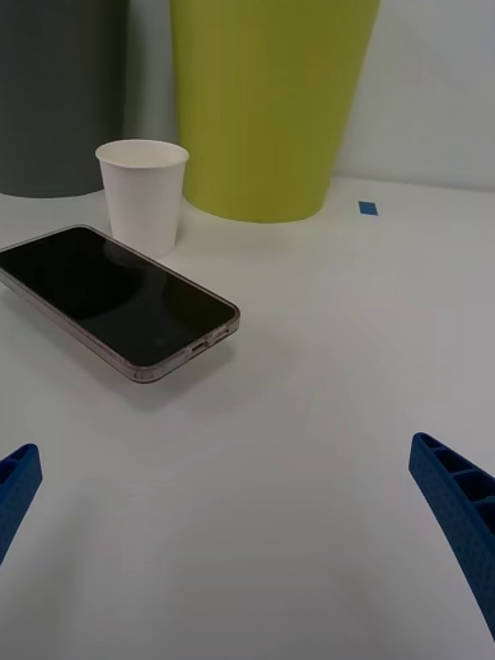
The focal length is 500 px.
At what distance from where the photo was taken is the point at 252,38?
0.39 metres

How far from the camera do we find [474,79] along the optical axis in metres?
0.56

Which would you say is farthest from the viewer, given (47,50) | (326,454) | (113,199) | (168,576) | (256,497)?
(47,50)

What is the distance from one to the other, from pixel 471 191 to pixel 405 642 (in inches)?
22.74

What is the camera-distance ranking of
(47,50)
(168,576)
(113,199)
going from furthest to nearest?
1. (47,50)
2. (113,199)
3. (168,576)

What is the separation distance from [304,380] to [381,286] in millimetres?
145

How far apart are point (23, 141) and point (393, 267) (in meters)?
0.36

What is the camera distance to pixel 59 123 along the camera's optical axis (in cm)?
46.0

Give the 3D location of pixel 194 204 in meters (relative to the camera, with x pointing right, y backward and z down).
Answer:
(-0.055, -0.511, -0.131)

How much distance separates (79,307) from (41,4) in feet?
0.94

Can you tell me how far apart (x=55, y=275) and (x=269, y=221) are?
247 millimetres

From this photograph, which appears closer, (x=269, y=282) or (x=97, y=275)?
(x=97, y=275)

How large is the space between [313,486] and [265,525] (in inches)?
1.30

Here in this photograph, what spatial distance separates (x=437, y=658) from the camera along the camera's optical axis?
0.19 meters

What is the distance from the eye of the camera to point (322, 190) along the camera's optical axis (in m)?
0.52

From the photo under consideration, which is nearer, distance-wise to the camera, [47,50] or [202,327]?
[202,327]

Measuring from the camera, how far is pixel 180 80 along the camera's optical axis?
44.9cm

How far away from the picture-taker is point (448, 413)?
295 millimetres

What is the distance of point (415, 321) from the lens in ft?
1.22

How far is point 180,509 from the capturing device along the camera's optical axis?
226 millimetres

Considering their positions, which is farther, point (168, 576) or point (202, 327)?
point (202, 327)

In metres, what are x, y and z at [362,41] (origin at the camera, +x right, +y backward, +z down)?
(0.099, -0.422, -0.250)

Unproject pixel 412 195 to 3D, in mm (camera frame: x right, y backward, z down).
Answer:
(199, -603, -163)
